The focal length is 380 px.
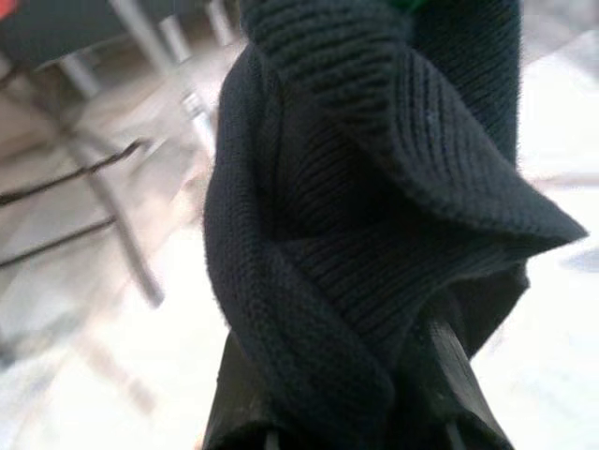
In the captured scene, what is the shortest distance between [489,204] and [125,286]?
0.998m

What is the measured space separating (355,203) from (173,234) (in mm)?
982

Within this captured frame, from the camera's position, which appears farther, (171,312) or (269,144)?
(171,312)

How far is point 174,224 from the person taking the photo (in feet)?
3.280

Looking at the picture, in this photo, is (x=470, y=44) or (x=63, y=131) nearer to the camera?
(x=470, y=44)

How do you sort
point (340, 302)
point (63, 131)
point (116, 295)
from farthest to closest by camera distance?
point (116, 295), point (63, 131), point (340, 302)

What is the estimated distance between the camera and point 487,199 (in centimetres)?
6.7

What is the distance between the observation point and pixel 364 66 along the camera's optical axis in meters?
0.066

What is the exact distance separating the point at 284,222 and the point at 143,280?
88.9 cm

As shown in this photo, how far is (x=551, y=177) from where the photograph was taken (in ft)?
2.894

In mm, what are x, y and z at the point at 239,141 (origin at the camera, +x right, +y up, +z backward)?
(-11, 15, -67)

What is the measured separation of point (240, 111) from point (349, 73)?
0.021 metres

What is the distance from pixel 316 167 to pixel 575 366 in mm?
815

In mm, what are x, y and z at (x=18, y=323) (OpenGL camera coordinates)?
(-713, -241, -947)

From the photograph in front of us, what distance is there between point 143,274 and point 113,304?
132 millimetres

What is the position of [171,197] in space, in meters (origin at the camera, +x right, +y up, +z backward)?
(-0.361, 0.086, -1.054)

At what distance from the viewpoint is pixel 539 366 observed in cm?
67.9

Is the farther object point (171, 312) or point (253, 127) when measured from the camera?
point (171, 312)

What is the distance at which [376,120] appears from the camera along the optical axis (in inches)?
2.65

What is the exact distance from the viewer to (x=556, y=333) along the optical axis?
2.306 feet

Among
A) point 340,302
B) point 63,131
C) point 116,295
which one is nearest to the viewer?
point 340,302

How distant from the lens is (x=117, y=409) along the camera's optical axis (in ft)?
2.626

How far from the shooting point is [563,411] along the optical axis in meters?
0.637
